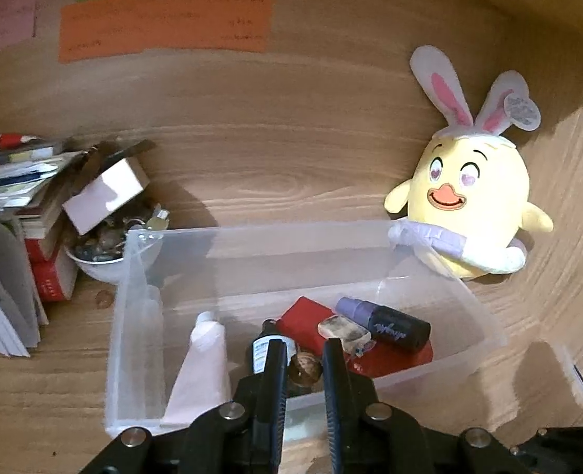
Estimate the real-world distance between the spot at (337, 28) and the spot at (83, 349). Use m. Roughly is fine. 0.39 meters.
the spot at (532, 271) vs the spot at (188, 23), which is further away The spot at (532, 271).
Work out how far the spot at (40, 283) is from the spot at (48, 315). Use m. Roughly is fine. 0.04 meters.
